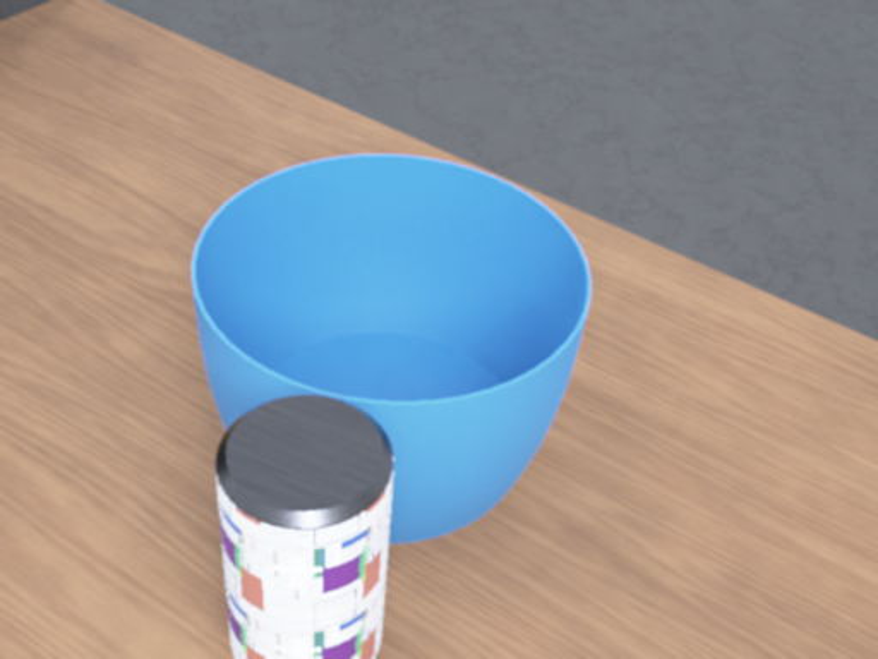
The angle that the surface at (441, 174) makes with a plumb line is 1 degree.
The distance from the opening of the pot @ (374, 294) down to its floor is 4 inches.
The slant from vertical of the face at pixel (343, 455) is 90 degrees.
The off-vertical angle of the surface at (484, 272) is 7 degrees.
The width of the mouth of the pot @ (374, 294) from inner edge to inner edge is 7 inches.
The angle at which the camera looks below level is 41 degrees.
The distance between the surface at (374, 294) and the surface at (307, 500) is 10 inches.
